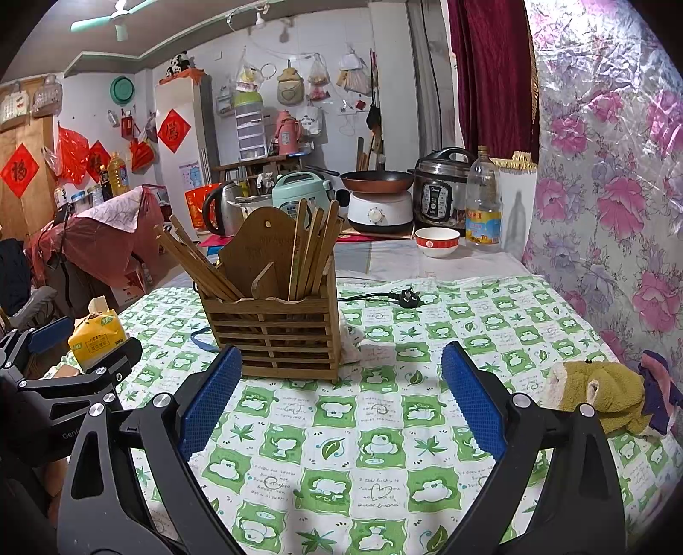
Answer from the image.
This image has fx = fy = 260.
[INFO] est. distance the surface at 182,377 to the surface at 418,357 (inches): 13
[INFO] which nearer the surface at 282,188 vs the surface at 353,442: surface at 353,442
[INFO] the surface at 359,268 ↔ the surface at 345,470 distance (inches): 19
